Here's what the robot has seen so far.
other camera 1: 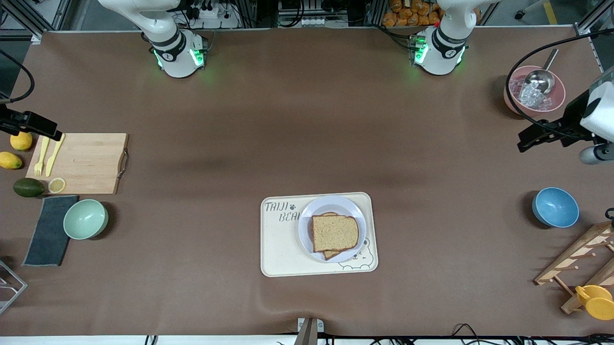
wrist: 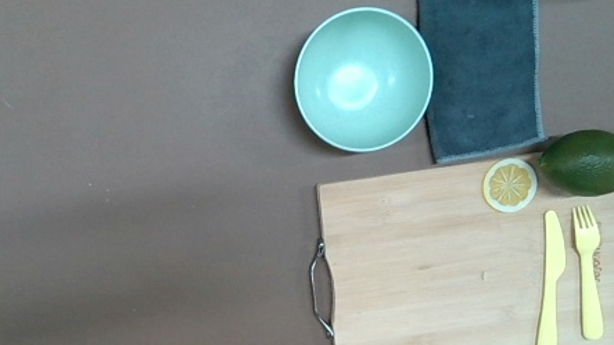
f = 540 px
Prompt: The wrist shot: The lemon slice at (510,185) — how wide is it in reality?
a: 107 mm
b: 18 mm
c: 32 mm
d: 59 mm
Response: d

